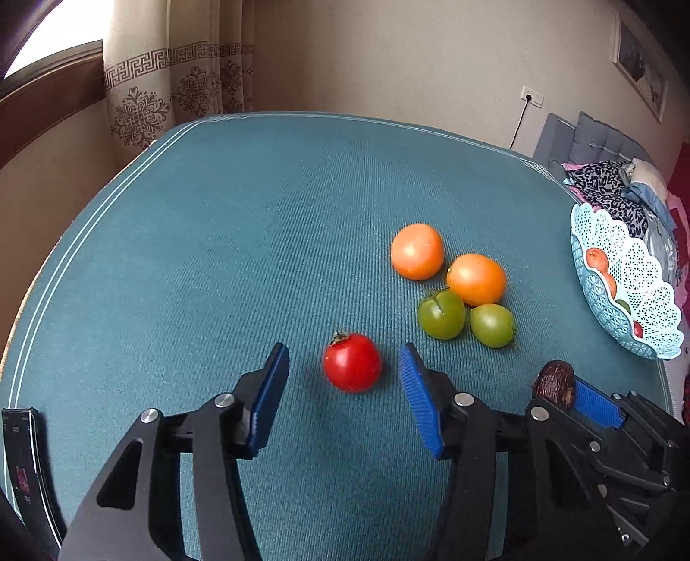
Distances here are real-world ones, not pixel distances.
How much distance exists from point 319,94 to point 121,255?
4.344 feet

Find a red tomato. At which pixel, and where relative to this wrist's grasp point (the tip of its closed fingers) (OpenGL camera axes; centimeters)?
[352,363], offset (0.5, -0.2, 1.1)

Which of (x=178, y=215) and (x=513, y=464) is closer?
(x=513, y=464)

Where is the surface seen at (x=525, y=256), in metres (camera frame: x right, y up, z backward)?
(0.184, 0.026, -0.220)

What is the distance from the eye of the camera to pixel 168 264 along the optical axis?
0.167m

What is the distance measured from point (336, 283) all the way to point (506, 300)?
0.441 feet

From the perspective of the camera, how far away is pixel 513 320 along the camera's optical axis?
0.465 feet

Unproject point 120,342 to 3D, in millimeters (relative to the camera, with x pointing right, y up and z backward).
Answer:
(-143, -39, -124)

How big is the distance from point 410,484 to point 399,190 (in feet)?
0.824

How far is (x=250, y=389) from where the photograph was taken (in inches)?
3.23

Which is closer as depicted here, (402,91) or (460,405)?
(460,405)

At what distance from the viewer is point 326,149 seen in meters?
0.301

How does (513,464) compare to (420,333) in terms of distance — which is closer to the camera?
(513,464)

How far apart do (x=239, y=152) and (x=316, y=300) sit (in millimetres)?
234

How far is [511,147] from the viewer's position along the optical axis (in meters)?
1.256

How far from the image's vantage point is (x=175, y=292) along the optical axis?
0.154 meters

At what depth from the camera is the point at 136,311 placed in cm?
14.0

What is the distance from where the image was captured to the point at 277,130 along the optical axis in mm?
335
